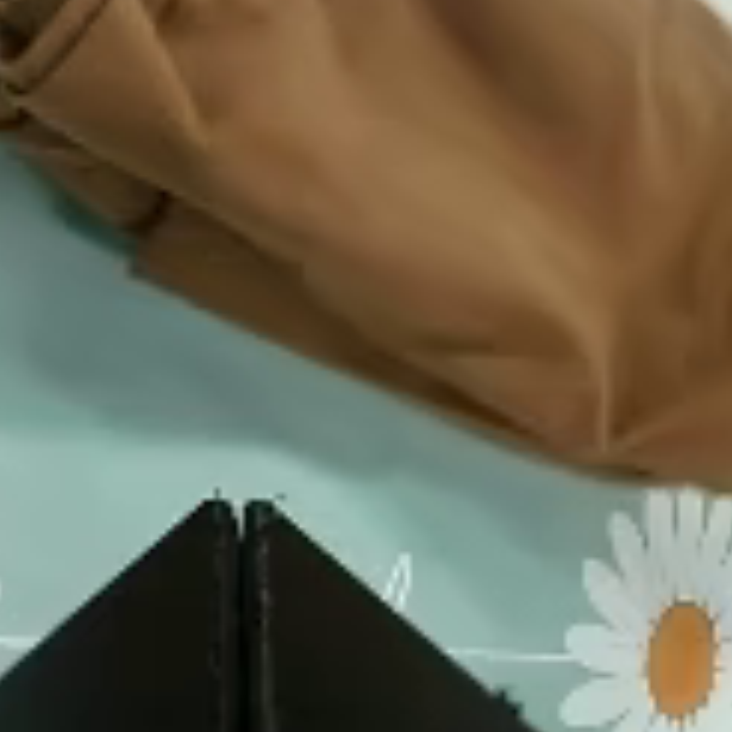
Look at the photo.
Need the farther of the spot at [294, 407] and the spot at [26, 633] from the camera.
The spot at [294, 407].
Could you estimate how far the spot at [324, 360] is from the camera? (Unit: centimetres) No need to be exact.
38 cm.
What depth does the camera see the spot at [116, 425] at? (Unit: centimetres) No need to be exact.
34 cm.
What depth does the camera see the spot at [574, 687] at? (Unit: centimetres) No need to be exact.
45 cm.
